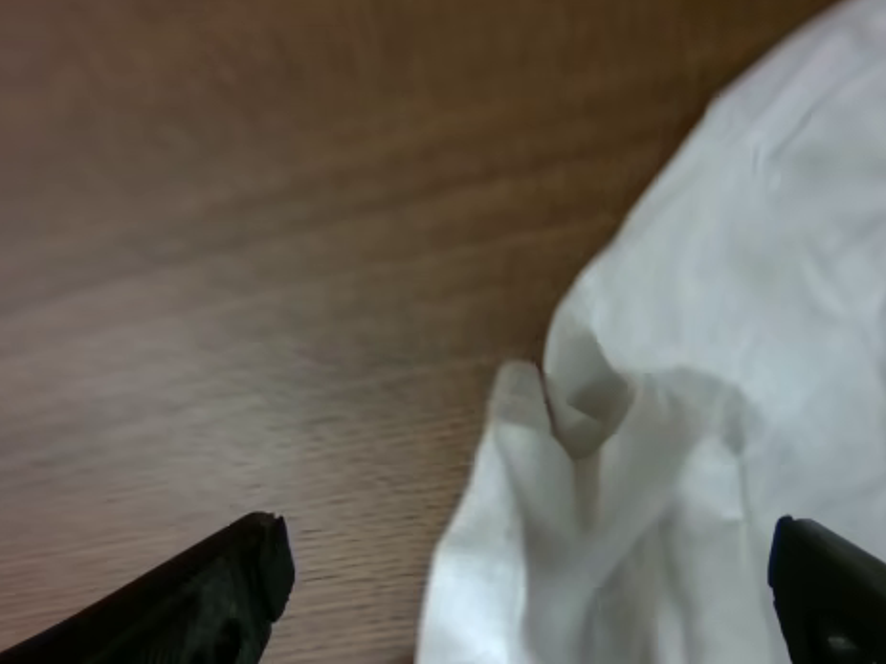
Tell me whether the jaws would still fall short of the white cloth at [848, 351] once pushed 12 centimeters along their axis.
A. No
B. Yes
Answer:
A.
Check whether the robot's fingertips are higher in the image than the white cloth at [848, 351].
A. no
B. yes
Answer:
A.
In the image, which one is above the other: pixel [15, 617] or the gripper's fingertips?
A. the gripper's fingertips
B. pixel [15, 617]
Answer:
A.
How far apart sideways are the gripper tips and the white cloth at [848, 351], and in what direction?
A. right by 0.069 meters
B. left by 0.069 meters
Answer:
A.
